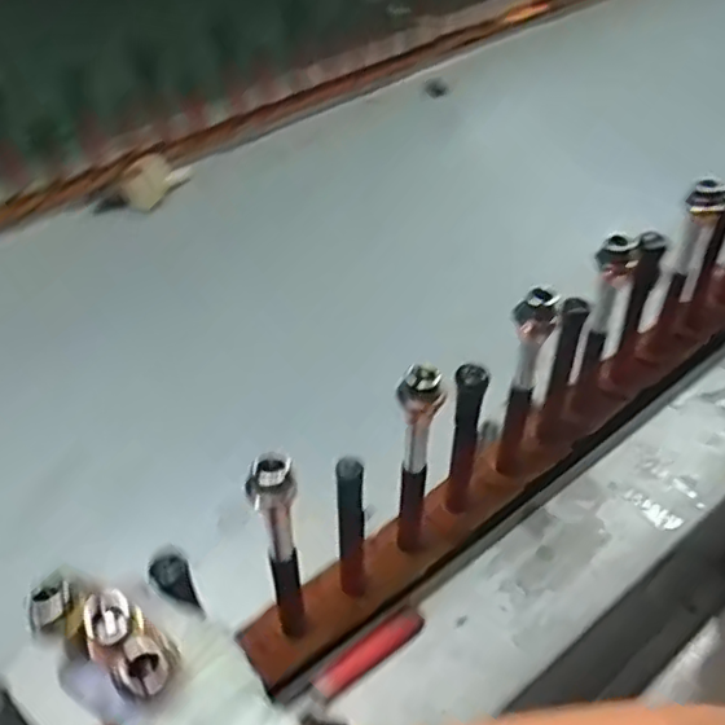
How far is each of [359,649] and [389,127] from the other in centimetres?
129.4

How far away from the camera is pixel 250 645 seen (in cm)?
53.1

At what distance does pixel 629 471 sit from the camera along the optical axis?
64.7 cm

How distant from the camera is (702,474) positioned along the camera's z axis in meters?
0.646

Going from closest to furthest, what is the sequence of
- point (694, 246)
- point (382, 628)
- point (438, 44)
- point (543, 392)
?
point (382, 628), point (543, 392), point (694, 246), point (438, 44)

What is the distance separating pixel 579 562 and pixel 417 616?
138 mm

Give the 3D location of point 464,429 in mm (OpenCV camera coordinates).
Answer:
(71, 47, 532)

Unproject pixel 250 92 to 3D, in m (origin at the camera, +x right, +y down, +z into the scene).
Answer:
(-0.173, -0.416, 1.177)

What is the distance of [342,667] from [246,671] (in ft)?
0.453

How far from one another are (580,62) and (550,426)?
2.289 feet

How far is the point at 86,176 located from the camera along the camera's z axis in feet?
3.313

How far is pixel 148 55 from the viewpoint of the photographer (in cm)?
100.5

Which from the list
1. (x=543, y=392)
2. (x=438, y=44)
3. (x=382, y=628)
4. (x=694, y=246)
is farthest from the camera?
(x=438, y=44)

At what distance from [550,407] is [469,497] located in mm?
109

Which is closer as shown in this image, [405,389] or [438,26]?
[405,389]

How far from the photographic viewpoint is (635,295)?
2.156 feet

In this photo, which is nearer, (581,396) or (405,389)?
(405,389)

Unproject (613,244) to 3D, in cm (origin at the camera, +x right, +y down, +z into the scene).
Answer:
(18.0, -8.5, 54.9)

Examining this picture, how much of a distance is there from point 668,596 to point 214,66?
902 mm

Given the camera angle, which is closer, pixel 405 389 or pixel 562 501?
pixel 405 389

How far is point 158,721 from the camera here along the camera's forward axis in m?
0.346

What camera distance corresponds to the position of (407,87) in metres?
1.402

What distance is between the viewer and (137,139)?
3.363 feet
